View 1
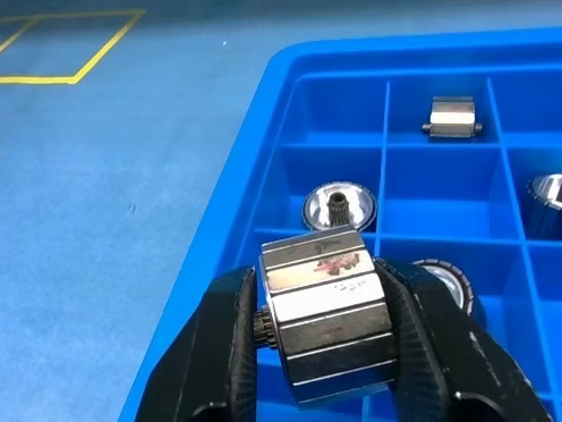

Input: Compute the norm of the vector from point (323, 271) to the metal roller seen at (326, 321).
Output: 0.4 inches
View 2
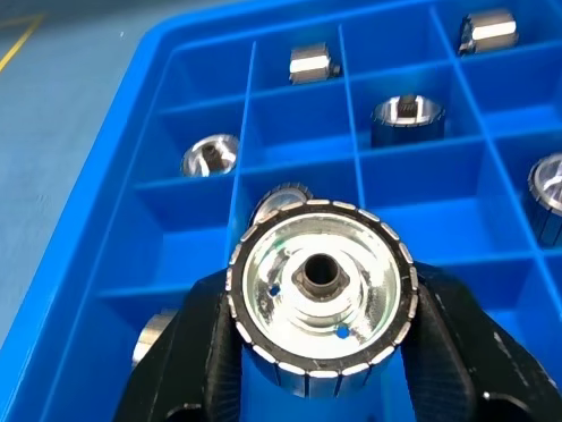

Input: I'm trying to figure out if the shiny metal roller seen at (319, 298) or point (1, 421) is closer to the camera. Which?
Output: It's the shiny metal roller seen at (319, 298).
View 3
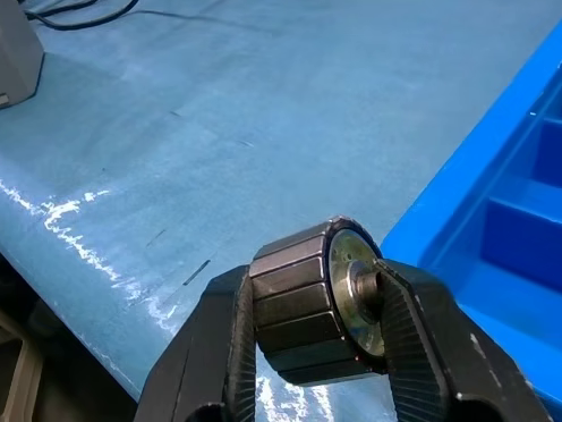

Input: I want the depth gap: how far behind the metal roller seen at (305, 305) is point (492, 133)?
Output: Depth difference is 2.7 inches.
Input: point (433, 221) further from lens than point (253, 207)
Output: Nope
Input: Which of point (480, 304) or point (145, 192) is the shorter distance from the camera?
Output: Point (480, 304), I think.
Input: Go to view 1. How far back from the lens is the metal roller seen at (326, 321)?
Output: It's 3.3 inches away.
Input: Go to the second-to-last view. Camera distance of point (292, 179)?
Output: The depth is 7.4 inches.
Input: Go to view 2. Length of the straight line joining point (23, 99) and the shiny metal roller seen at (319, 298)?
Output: Best guess: 14.7 inches.
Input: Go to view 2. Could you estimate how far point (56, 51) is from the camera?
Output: Depth: 16.1 inches.
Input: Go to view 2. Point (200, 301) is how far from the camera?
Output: Looks like 3.4 inches.
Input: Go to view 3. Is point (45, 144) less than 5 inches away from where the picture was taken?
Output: Nope
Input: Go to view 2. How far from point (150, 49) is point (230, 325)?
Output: approx 8.0 inches
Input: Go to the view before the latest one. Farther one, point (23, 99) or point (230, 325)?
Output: Point (23, 99) is deeper.
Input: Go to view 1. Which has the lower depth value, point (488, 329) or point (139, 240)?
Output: Point (488, 329), it seems.
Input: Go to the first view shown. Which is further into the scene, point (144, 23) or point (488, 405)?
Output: Point (144, 23), it's more distant.
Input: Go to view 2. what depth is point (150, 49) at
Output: About 9.7 inches from the camera.
